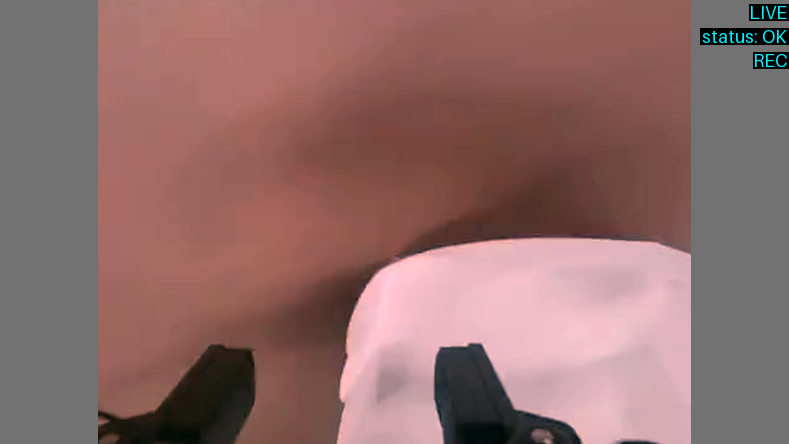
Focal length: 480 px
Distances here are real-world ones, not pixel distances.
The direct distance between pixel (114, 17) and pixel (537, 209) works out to 0.157m.
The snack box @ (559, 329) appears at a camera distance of 0.183m.
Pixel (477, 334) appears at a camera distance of 0.182m.
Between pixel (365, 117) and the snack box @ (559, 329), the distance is 0.107m.
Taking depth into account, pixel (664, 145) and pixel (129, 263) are 0.201m apart.
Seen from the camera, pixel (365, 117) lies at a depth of 0.161m.
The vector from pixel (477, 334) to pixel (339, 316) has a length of 0.054m.
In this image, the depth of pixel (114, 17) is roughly 0.142m.
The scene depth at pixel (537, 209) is 0.180m.
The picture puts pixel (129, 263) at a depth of 0.172m.
